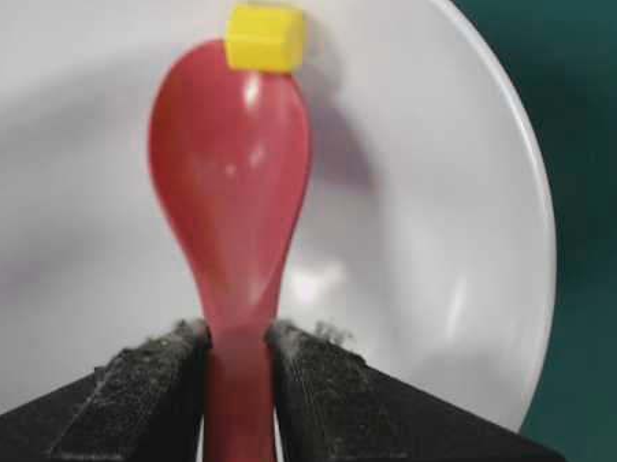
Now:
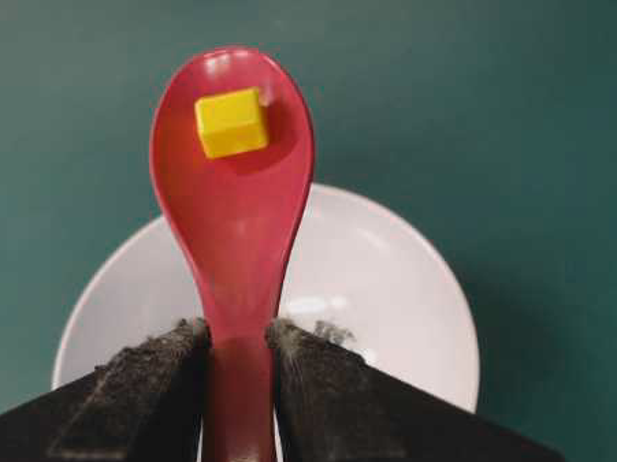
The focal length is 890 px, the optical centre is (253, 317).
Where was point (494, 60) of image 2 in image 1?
out of view
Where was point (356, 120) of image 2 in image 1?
out of view
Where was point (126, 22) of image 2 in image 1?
out of view
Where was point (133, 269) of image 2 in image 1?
out of view
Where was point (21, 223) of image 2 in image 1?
out of view
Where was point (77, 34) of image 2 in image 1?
out of view
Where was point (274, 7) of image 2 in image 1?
out of view
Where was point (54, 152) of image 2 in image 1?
out of view
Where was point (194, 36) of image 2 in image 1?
out of view
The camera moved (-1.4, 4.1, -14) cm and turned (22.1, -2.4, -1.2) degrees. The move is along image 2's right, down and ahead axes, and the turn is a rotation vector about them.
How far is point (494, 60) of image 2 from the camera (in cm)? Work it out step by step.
Same point in image 1: out of view, so can't triangulate
Depth ≈ 42.2 cm
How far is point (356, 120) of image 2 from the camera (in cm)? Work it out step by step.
Same point in image 1: out of view, so can't triangulate
Depth ≈ 42.3 cm
